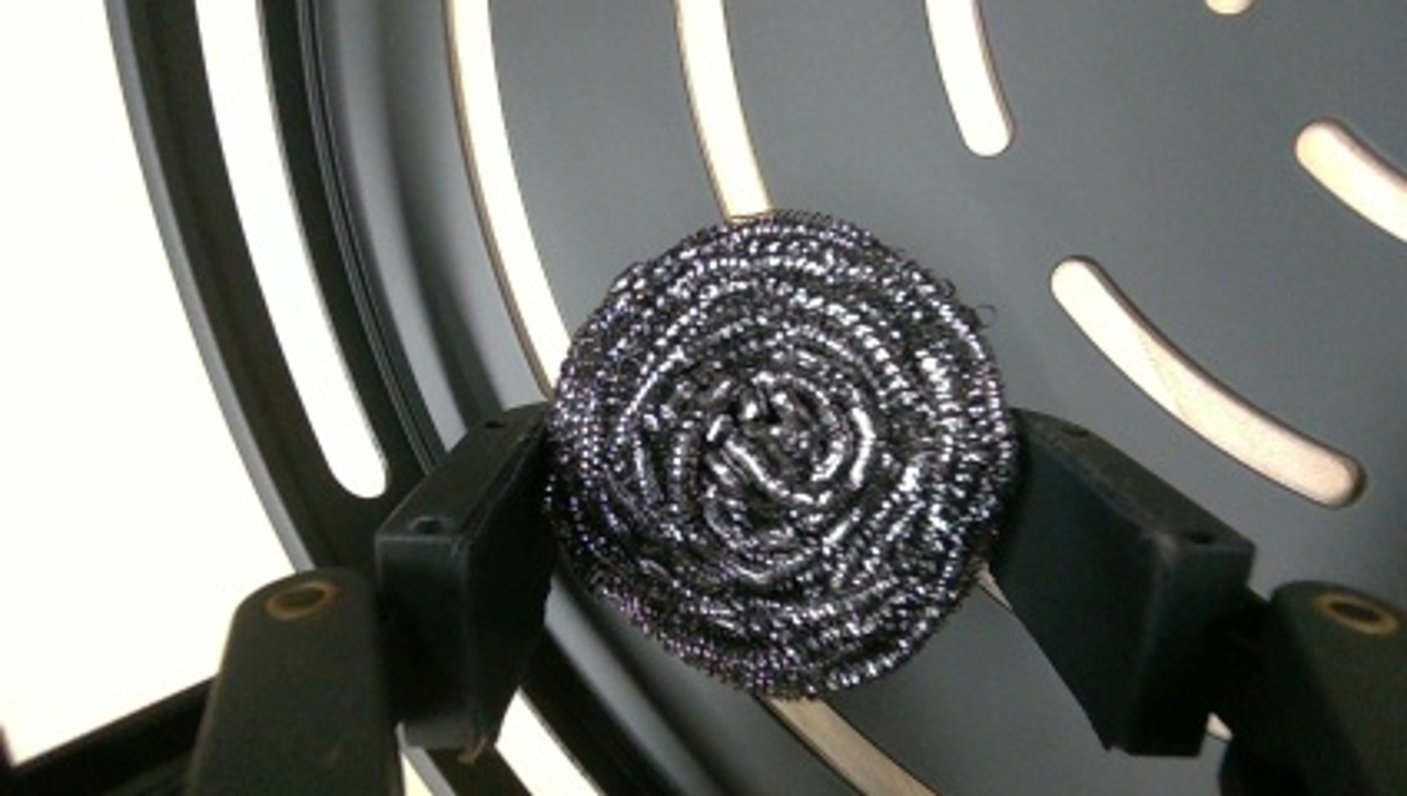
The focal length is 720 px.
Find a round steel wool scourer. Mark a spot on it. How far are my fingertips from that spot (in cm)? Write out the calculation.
Where the fingertips would meet: pixel (758, 453), depth ≈ 11.2 cm
Round steel wool scourer: pixel (784, 432), depth ≈ 7.1 cm
Ahead = object depth − fingertip depth = 7.1 − 11.2 = -4.1 cm
Right of the fingertips ≈ -0.1 cm
Down from the fingertips ≈ -0.5 cm
Straight-line distance = √(ahead² + right² + down²) = √((-4.1)² + (-0.1)² + (-0.5)²) = 4.1 cm
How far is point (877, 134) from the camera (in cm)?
11.6
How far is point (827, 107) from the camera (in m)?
0.12
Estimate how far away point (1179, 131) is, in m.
0.11
